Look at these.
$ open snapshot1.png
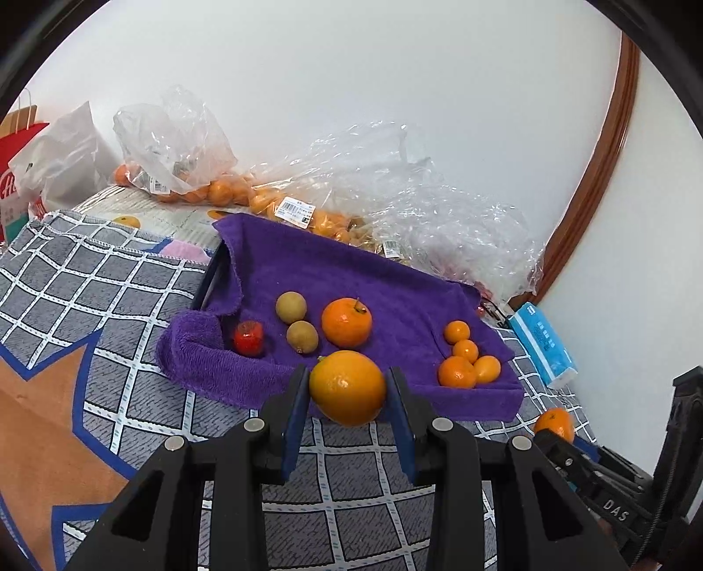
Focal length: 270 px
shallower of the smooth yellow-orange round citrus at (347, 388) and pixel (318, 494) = The smooth yellow-orange round citrus at (347, 388).
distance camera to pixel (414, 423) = 7.8 cm.
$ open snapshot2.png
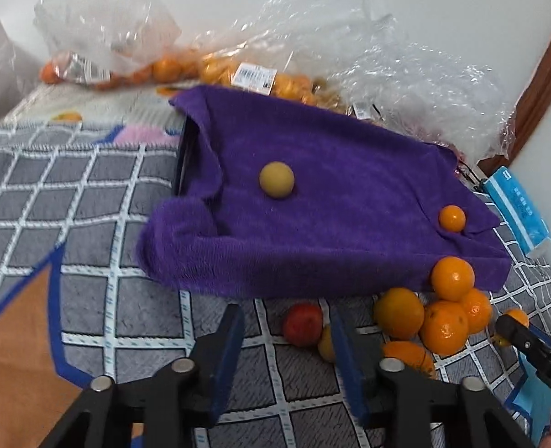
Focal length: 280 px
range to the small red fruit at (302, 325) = 13.7 cm.
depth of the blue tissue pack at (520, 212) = 32.7 cm.
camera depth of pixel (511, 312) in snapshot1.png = 58.5 cm.
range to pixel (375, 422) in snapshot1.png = 18.7 cm.
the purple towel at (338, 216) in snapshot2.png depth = 22.6 cm.
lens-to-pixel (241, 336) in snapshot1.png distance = 17.0 cm.
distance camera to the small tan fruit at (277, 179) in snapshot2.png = 20.4 cm.
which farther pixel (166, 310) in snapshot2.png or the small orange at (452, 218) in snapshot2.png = The small orange at (452, 218) in snapshot2.png.
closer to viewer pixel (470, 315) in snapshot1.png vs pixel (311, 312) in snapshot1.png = Pixel (311, 312) in snapshot1.png.
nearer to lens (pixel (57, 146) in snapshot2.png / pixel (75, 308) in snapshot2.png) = Pixel (75, 308) in snapshot2.png.
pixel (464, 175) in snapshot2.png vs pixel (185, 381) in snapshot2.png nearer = Pixel (185, 381) in snapshot2.png.
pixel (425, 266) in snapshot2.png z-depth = 17.2 cm.
